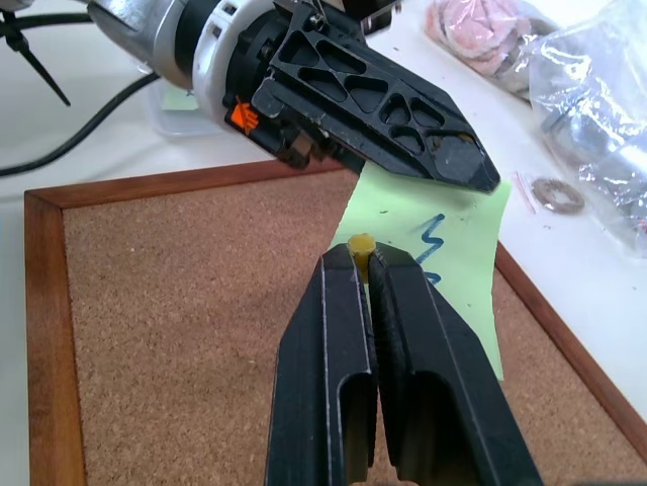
The spot at pixel (555,191) and the small yellow nub at (361,244): which is further from the camera?
Comparing how far the spot at pixel (555,191) and the small yellow nub at (361,244) are from the camera, the farther is the spot at pixel (555,191).
The spot at pixel (88,466) and the green note at (425,228): which is further from the camera?
Comparing how far the spot at pixel (88,466) and the green note at (425,228) are from the camera, the farther is the spot at pixel (88,466).
The spot at pixel (99,274) and the spot at pixel (96,126): which is further from the camera?
Comparing how far the spot at pixel (99,274) and the spot at pixel (96,126) are from the camera, the farther is the spot at pixel (96,126).
The spot at pixel (331,259) and the spot at pixel (365,25): which is further from the camera?
Comparing how far the spot at pixel (331,259) and the spot at pixel (365,25) are from the camera, the farther is the spot at pixel (365,25).
